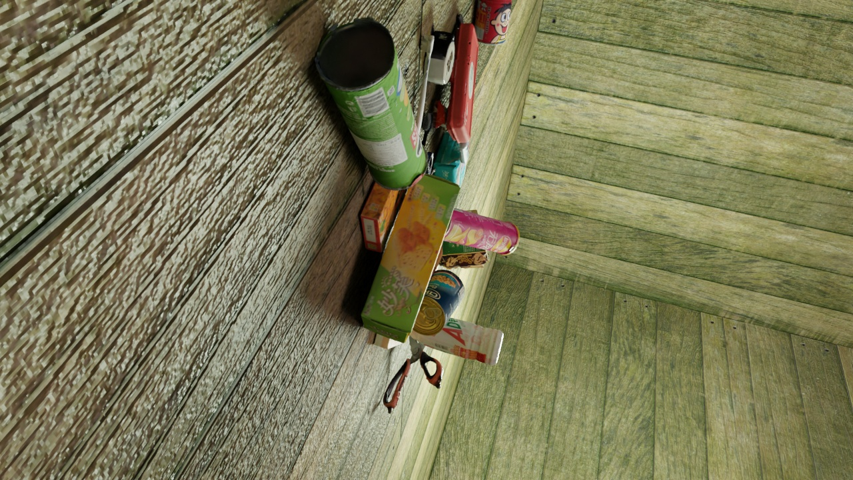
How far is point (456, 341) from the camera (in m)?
1.11
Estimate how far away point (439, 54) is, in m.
0.89
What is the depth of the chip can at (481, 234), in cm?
122.9
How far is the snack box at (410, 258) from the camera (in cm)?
85.2
